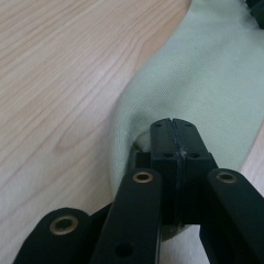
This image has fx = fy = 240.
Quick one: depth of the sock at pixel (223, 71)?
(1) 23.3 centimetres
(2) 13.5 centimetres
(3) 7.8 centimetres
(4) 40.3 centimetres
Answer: 2
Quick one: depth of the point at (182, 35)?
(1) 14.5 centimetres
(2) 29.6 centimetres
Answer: 1
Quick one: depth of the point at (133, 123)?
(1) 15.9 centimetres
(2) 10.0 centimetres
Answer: 2
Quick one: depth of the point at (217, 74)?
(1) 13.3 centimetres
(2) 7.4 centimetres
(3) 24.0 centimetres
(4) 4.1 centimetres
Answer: 1
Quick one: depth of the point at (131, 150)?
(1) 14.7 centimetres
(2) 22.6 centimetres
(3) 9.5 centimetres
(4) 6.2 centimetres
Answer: 3
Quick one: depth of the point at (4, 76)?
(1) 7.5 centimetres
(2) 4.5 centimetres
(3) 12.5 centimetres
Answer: 3
